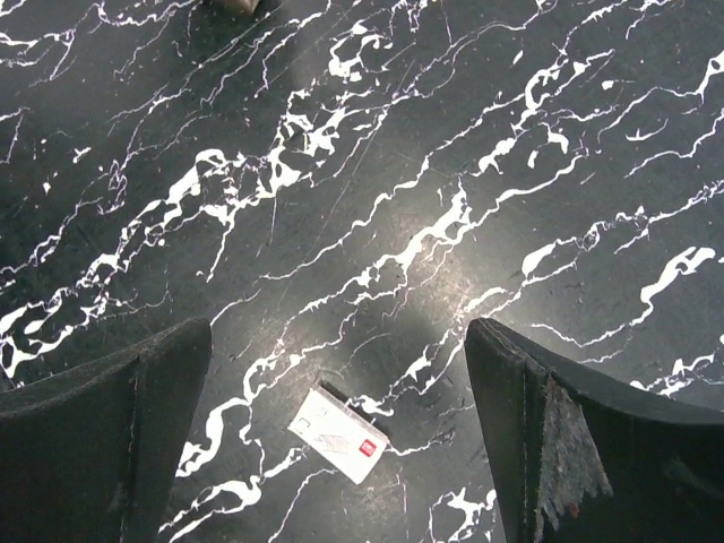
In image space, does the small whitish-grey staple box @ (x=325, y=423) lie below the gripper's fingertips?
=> yes
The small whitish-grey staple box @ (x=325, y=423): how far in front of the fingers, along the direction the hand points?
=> approximately 0.7 inches
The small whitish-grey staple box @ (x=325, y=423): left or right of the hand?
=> left
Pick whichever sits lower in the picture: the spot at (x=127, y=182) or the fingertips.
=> the fingertips
